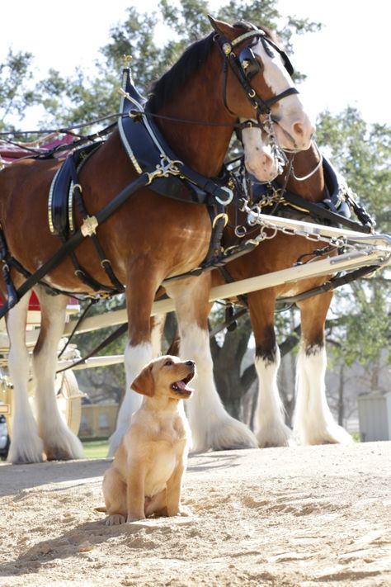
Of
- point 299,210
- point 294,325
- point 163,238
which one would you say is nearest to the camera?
point 163,238

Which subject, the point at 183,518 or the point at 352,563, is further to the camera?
the point at 183,518

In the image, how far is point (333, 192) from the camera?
873cm

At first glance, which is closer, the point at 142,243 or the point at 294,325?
the point at 142,243

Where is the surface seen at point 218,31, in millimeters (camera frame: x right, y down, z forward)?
(154, -1772, 7059)

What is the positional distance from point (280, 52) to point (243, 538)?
12.1 ft

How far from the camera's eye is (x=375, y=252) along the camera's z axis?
753 centimetres

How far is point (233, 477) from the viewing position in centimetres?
621

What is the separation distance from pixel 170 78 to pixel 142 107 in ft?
1.05

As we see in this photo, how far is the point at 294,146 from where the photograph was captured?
664 cm

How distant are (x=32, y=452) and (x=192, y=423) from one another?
1332 millimetres

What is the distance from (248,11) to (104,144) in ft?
49.8

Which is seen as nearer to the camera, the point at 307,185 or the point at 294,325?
the point at 307,185

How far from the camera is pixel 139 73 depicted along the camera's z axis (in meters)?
22.4

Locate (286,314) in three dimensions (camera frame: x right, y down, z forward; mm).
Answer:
(2099, 475, 23984)

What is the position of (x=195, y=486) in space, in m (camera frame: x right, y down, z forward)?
(0.00, 1.12, 6.04)

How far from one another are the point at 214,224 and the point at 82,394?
5.26 m

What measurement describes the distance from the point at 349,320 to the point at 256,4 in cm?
706

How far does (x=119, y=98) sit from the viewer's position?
22.9 metres

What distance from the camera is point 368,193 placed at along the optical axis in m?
23.0

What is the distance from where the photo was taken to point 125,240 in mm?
7090

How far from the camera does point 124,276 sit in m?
7.48

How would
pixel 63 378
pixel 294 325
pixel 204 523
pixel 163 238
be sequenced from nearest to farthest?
pixel 204 523 → pixel 163 238 → pixel 63 378 → pixel 294 325
